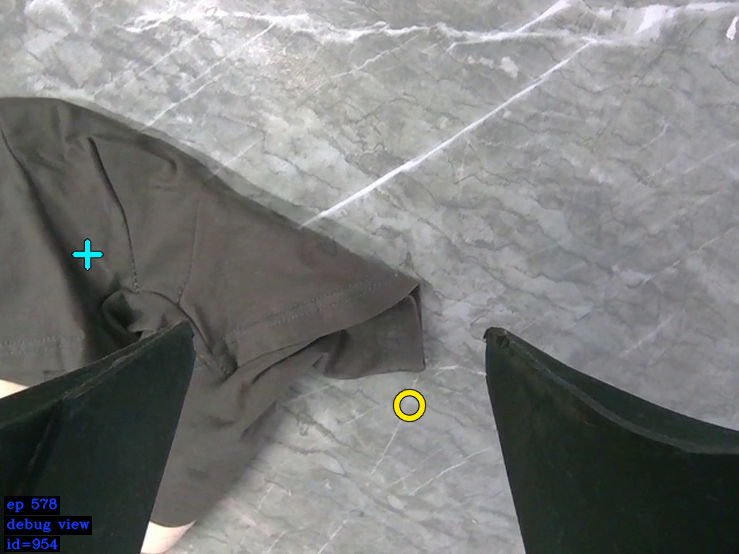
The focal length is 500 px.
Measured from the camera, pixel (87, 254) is 24 centimeters away.
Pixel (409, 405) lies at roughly 25 centimeters from the camera.
